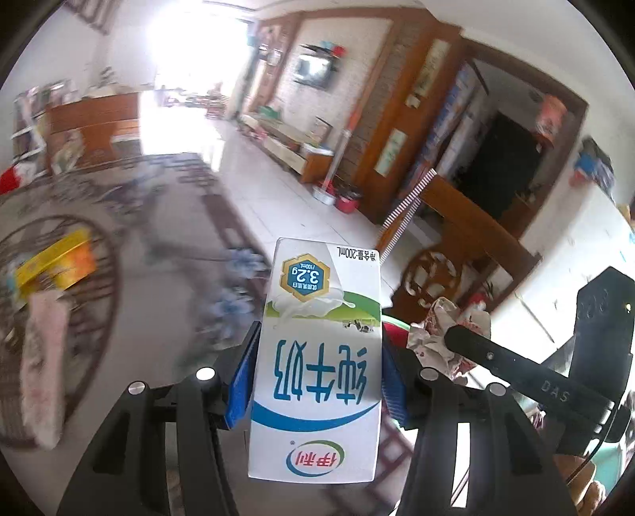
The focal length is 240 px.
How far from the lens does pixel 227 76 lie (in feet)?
11.395

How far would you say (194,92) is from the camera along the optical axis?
11.219ft

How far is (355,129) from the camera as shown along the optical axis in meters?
2.195

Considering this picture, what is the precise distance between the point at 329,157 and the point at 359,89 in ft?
2.860

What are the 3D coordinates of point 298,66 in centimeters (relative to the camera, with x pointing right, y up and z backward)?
(-27.1, 284.8, -257.9)

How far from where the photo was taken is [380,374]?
91 mm

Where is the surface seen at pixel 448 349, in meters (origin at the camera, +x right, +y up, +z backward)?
(0.093, -0.057, -0.148)

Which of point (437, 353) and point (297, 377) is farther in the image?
point (437, 353)

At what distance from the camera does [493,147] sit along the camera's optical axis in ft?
8.260

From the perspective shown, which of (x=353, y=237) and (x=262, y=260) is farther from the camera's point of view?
(x=353, y=237)

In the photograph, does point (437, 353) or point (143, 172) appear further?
point (143, 172)

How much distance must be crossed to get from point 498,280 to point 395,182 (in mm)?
1301

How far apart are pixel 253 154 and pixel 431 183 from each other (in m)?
2.768

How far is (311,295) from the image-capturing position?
4.11 inches

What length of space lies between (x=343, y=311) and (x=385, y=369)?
31 mm

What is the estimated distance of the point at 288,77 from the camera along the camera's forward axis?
280.7cm

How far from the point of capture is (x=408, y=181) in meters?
2.205
